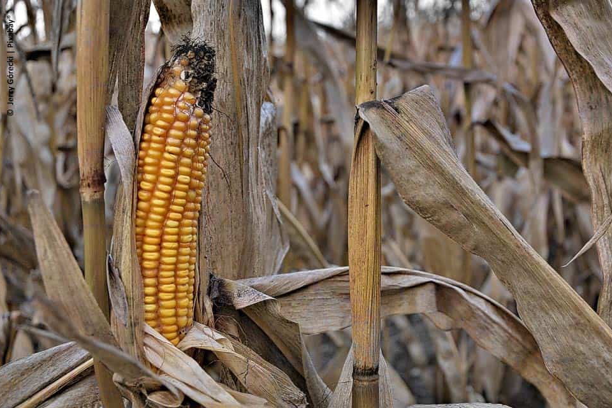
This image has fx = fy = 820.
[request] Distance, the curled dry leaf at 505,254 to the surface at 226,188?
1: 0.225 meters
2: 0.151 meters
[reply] 1
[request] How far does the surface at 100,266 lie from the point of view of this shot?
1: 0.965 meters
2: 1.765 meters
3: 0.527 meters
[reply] 3
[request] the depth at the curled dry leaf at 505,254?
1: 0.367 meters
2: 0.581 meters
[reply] 2
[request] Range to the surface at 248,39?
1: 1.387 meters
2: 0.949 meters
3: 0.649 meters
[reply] 3
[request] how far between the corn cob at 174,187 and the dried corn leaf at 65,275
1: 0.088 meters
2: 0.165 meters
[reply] 1
